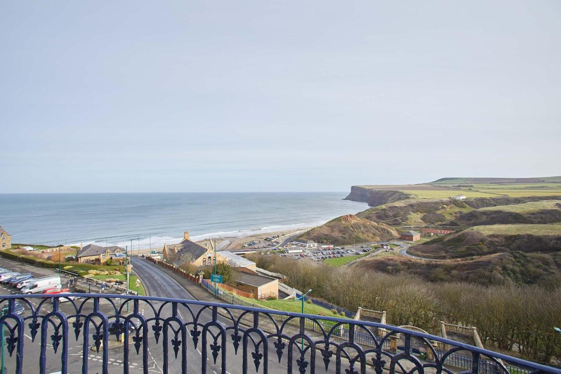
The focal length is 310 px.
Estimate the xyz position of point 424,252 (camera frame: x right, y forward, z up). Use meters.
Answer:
(26.45, 56.44, -11.96)

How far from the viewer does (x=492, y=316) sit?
874 inches

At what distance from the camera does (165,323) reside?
3615 millimetres

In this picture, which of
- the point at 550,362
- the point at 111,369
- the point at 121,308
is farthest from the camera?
the point at 550,362

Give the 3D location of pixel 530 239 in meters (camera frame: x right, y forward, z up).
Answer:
(38.05, 46.81, -7.99)

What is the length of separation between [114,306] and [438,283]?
132ft

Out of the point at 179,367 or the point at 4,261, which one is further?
the point at 4,261

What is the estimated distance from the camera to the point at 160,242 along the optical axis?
77.2 m

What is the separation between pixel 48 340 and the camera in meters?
16.5

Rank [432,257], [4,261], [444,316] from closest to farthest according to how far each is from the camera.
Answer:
[444,316] → [4,261] → [432,257]

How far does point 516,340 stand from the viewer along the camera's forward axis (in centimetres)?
2183

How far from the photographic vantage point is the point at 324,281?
35.4 meters

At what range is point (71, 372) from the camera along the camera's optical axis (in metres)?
13.1

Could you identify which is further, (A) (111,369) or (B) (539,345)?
(B) (539,345)

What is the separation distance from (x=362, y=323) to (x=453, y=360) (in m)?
17.4

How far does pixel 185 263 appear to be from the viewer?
137 feet

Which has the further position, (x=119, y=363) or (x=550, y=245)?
(x=550, y=245)

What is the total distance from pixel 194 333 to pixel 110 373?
12.9 m

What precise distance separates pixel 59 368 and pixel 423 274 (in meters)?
42.0

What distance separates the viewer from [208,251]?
44.2 m

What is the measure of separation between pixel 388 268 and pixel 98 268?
39.1 m

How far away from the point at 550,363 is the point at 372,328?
10.5 meters

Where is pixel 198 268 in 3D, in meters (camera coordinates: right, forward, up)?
(-10.50, 39.59, -10.47)
